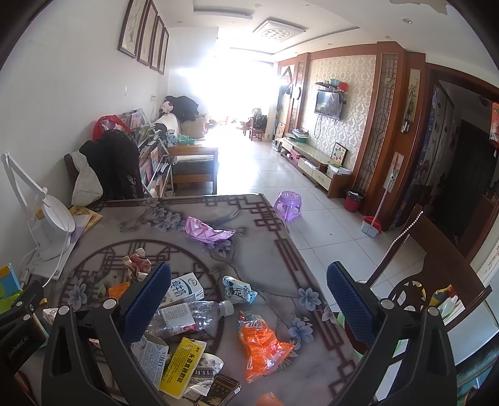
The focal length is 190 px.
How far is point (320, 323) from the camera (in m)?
0.344
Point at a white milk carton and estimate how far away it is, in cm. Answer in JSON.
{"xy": [186, 287], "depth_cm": 35.3}
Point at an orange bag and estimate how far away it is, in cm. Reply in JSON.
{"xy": [262, 343], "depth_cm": 25.9}
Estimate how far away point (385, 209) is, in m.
1.857
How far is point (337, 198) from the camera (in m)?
2.545
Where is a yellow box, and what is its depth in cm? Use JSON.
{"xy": [182, 363], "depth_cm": 21.2}
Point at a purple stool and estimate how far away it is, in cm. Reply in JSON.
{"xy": [288, 203], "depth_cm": 192.0}
